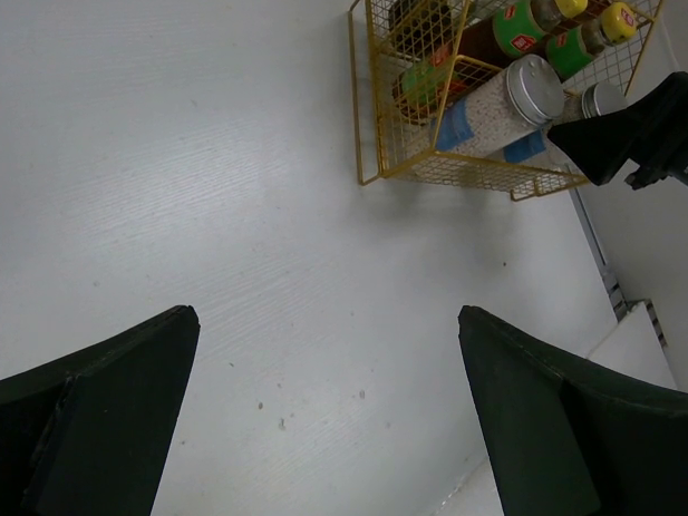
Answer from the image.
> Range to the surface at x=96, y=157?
Roughly 361mm.
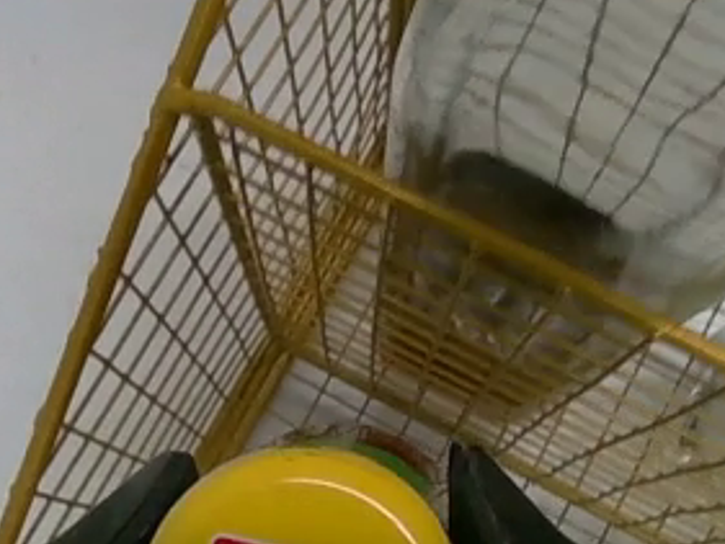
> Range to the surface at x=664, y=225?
Roughly 132mm.
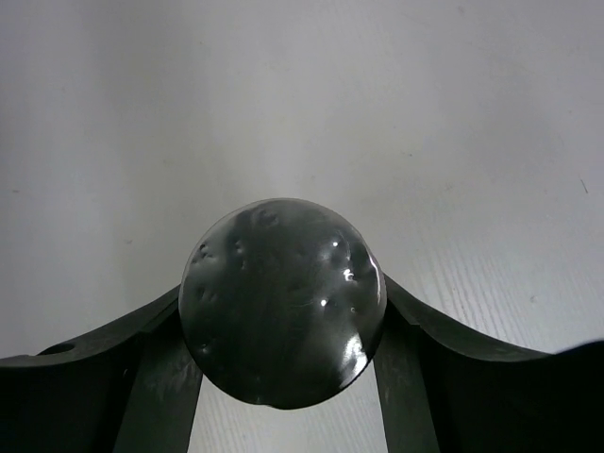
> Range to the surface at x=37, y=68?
Roughly 296mm.
